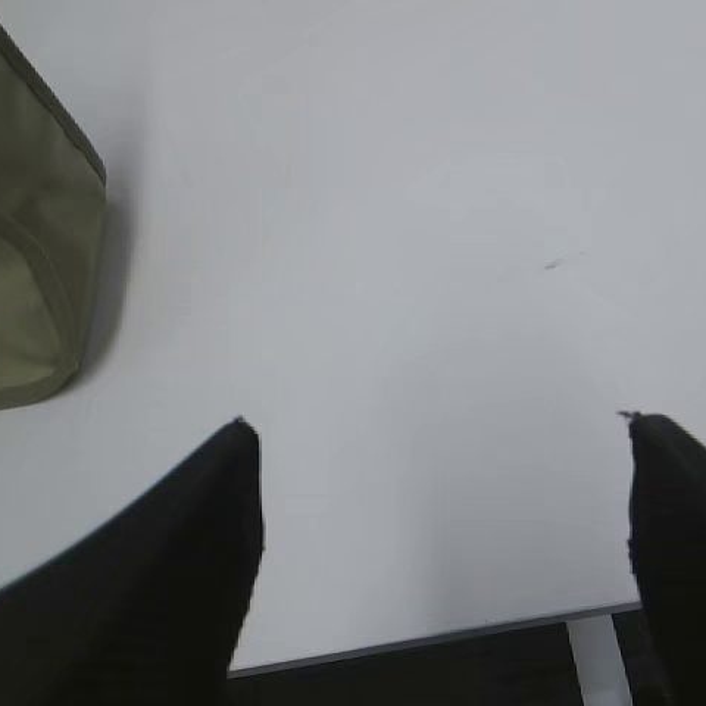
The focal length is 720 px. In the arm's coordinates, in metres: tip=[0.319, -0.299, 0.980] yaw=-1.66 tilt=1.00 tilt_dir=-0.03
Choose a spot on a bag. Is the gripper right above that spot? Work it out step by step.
Bag: pixel (24, 250)
Spot straight below the gripper: (486, 664)
Offset right in the picture ≈ -0.208 m
Offset up in the picture ≈ 0.174 m
Picture right, in the arm's axes = (cos(yaw), sin(yaw)) = (cos(-1.66), sin(-1.66)) = (-0.089, -0.996)
Picture up, in the arm's axes = (-sin(yaw), cos(yaw)) = (0.996, -0.089)
Move = offset right × picture right + offset up × picture up = -0.208 × (-0.089, -0.996) + 0.174 × (0.996, -0.089) = (0.192, 0.192) m
Goal = tip + move = (0.319, -0.299) + (0.192, 0.192) = (0.511, -0.107) m
Distance to move = √(0.192² + 0.192²) = 0.272 m
Lined up (within 0.02 m)? 0.272 ≥ 0.02, so no
